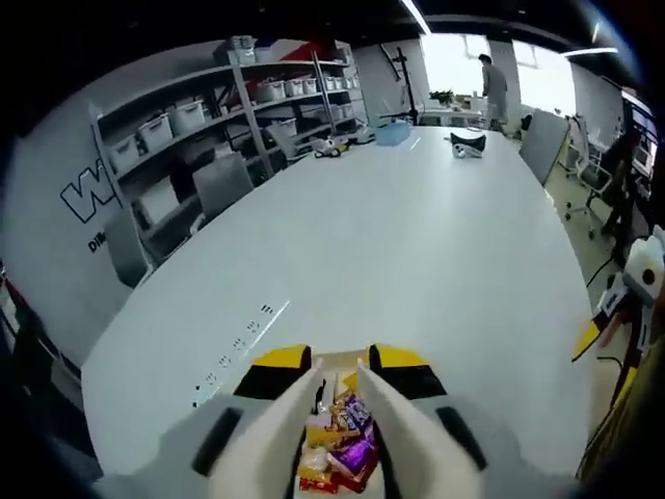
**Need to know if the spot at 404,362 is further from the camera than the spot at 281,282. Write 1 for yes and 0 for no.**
0

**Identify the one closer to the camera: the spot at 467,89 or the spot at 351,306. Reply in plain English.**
Going with the spot at 351,306.

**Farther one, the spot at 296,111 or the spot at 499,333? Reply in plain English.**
The spot at 296,111 is farther.

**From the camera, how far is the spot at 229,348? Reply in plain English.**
31.6 centimeters, roughly.

